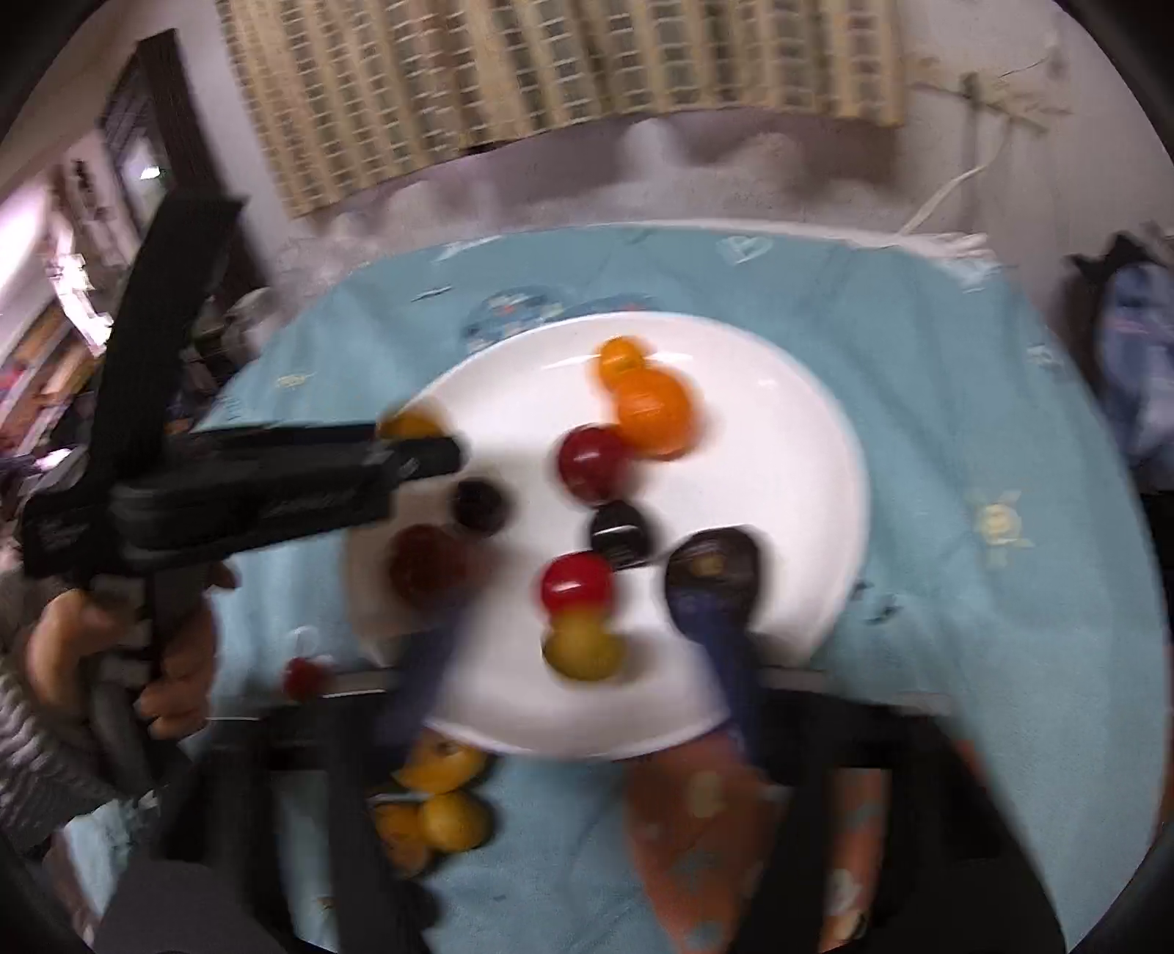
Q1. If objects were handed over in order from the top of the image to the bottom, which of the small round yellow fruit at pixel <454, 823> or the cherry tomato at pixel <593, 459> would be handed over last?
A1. The small round yellow fruit.

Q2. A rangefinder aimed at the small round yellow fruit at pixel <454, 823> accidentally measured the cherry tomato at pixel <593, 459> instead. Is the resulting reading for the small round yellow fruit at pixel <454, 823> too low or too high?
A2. Too high.

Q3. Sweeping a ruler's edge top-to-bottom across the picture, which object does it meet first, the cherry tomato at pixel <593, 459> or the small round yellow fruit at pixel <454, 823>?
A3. The cherry tomato.

